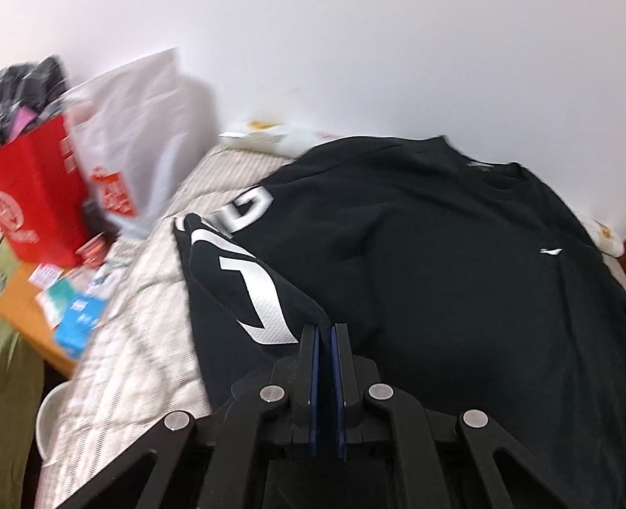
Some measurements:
How far away from the viewer does the spot at pixel [81, 322] sit? Answer in a sentence.

From the look of it, the spot at pixel [81, 322] is 0.317 meters from the camera.

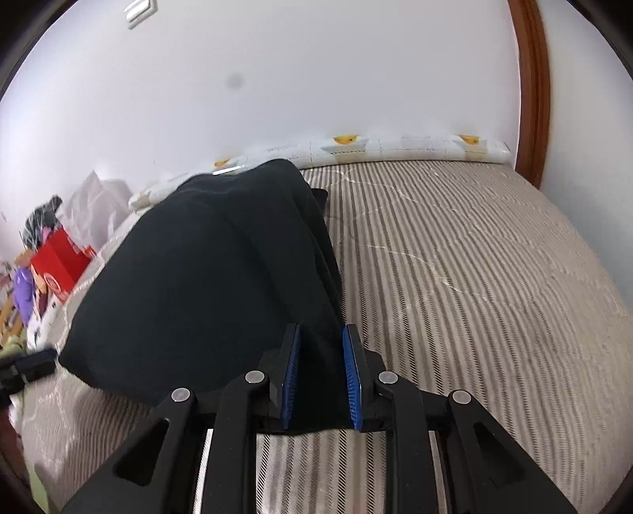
How far away from the viewer does the spot at pixel [395, 370] sit? Answer in a sentence.

From the look of it, the spot at pixel [395, 370] is 0.146 meters from the camera.

